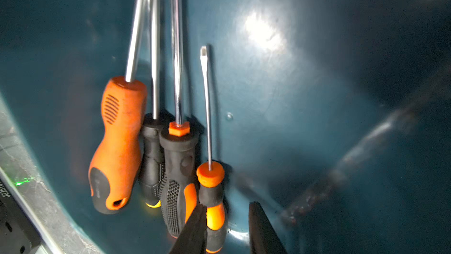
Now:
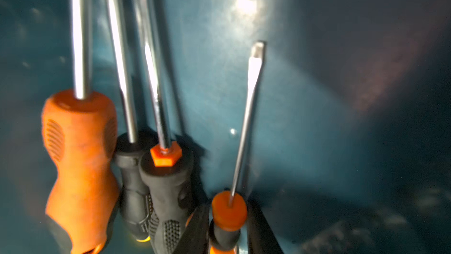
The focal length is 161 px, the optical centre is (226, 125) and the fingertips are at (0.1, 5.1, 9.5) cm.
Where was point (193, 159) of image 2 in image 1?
[198, 137]
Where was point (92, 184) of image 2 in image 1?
[128, 145]
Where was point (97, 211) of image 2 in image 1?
[128, 167]
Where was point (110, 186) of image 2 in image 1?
[137, 150]
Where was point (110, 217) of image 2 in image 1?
[135, 175]
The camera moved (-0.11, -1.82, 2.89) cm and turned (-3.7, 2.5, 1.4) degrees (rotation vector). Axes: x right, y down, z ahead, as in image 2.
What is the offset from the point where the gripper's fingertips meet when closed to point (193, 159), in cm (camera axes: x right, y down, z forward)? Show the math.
In image 1: (198, 137)
Lens distortion: small
Without the rotation = (198, 137) rotated by (3.7, -2.5, -1.4) degrees = (191, 127)
Disparity in y = 127 − 159 = -32 px
Pixels from centre = 127 − 125 = 2 px
Depth = (focal length × move down − pixels from centre × move ahead) ÷ disparity = (161 × (-1.82) − 2 × 2.89) ÷ (-32) = (-293.02 − 5.78) ÷ (-32) = -298.8 ÷ (-32) = 9.3 cm
Right of the camera = (x − centre x) × depth ÷ focal length = (193 − 226) × 9.3 ÷ 161 = -1.9 cm
Down from the camera = (y − centre y) × depth ÷ focal length = (159 − 125) × 9.3 ÷ 161 = 2.0 cm
From the fingertips = (right, down, depth) − fingertips = (-1.9, 2.0, 9.3) − (0.1, 5.1, 9.5) = (-2.0, -3.1, -0.2) cm
Would closing now pinch that exact spot? no
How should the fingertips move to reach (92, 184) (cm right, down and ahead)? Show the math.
In image 1: (128, 145)
Lens distortion: small
Without the rotation = (128, 145) rotated by (3.7, -2.5, -1.4) degrees = (119, 137)
Disparity in y = 137 − 184 = -47 px
Pixels from centre = 137 − 125 = 12 px
Depth = (focal length × move down − pixels from centre × move ahead) ÷ disparity = (161 × (-1.82) − 12 × 2.89) ÷ (-47) = (-293.02 − 34.68) ÷ (-47) = -327.7 ÷ (-47) = 7.0 cm
Right of the camera ≈ -5.8 cm
Down from the camera ≈ 2.4 cm
From the fingertips = (right, down, depth) − fingertips = (-5.8, 2.4, 7.0) − (0.1, 5.1, 9.5) = (-5.9, -2.7, -2.5) cm
Would closing now pinch that exact spot? no
